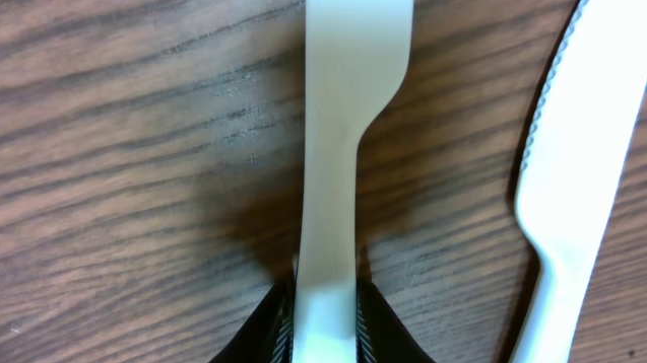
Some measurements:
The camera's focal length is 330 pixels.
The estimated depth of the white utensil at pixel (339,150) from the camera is 8 centimetres.
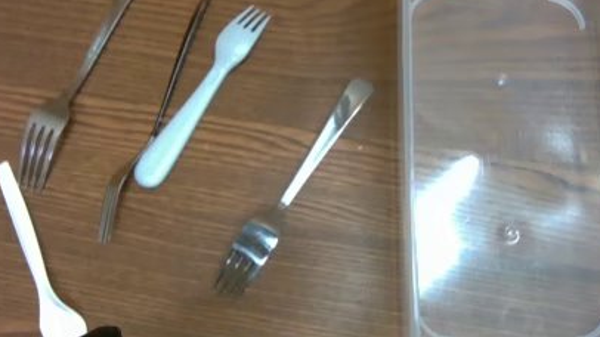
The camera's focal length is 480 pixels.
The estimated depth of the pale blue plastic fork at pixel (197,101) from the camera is 36 centimetres.
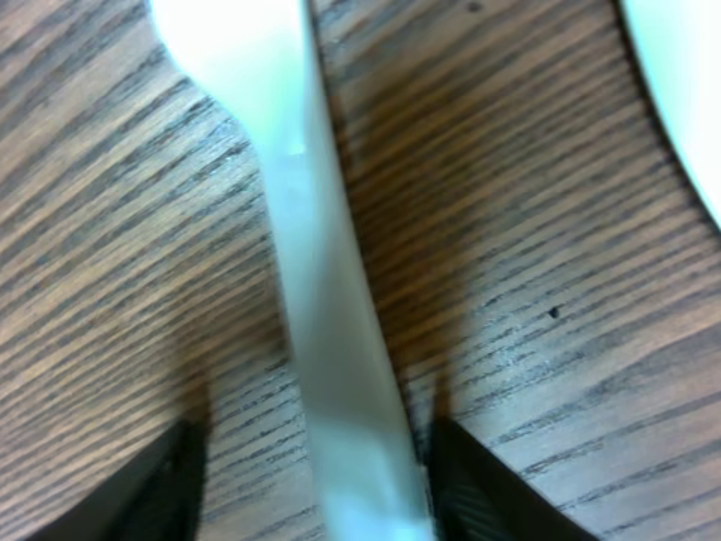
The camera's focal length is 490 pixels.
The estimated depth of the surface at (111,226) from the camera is 8 centimetres.
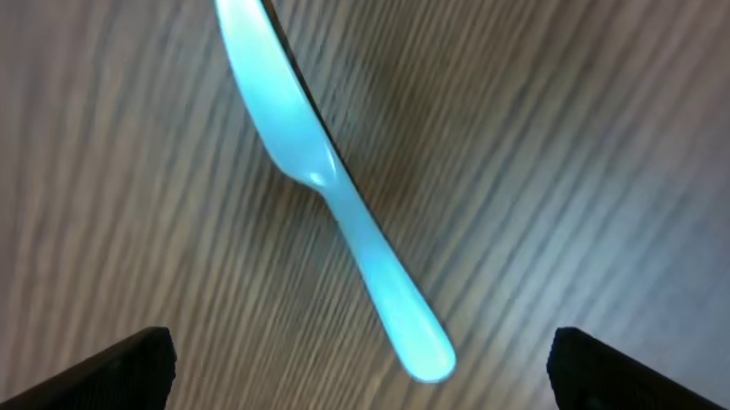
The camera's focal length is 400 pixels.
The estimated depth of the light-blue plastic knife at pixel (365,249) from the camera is 16 centimetres.
